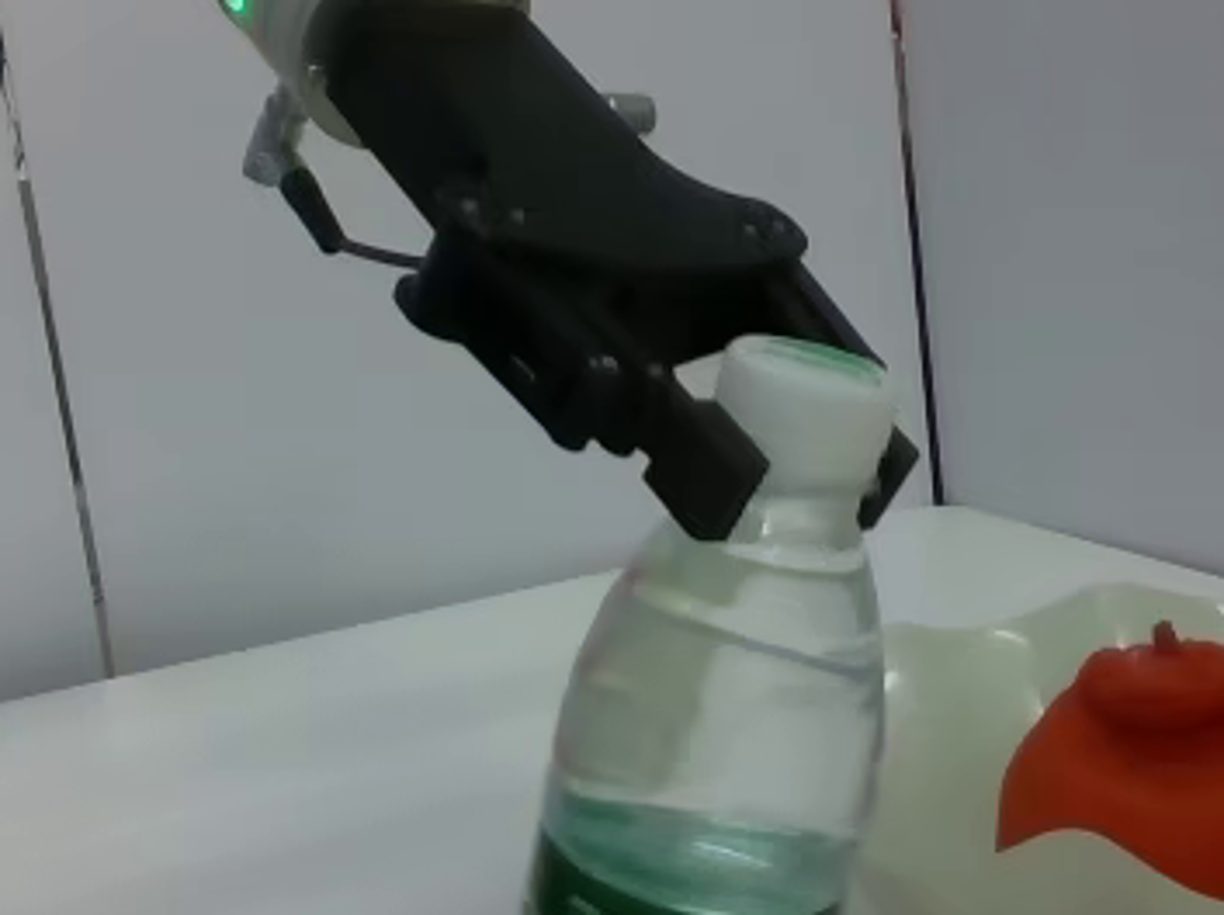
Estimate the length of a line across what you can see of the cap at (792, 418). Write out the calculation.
Actual size ≈ 3.3 cm
Edges: (715, 388), (882, 455)
Size in pixels = √((882 - 715)² + (455 - 388)²) = 180 px
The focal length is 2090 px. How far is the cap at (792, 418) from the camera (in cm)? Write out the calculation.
Depth = focal length · actual size / size in pixels = 2090 · 3.3 / 180 = 38.3 cm
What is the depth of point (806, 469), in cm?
37.9
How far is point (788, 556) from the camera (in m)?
0.380
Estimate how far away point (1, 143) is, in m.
0.875
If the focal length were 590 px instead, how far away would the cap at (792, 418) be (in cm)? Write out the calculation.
Depth = focal length · actual size / size in pixels = 590 · 3.3 / 180 = 10.8 cm
